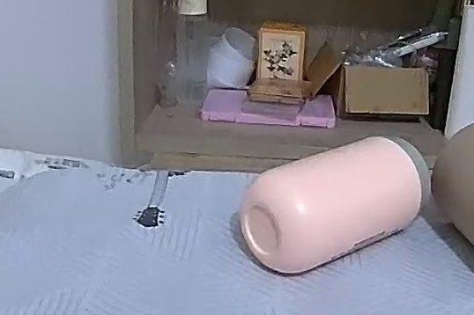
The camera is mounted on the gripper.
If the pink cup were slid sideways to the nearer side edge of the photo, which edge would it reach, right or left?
right
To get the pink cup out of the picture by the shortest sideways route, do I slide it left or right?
right
